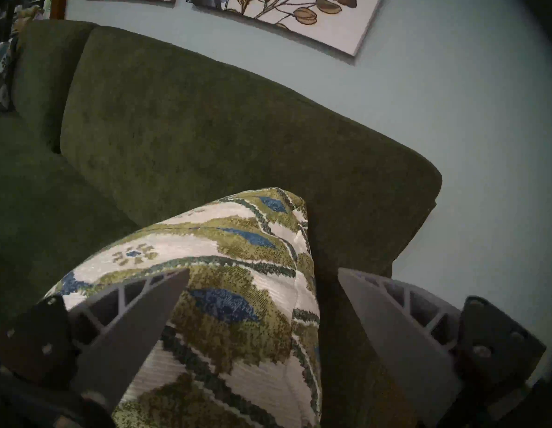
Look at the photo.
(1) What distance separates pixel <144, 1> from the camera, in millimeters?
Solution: 707 mm
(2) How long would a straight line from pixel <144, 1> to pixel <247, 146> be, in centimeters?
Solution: 94.7 cm
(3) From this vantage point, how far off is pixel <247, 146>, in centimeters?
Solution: 40.6 cm
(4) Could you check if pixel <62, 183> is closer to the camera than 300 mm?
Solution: no
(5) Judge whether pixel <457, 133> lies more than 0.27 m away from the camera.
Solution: yes
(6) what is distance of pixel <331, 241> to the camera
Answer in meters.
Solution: 0.393 m
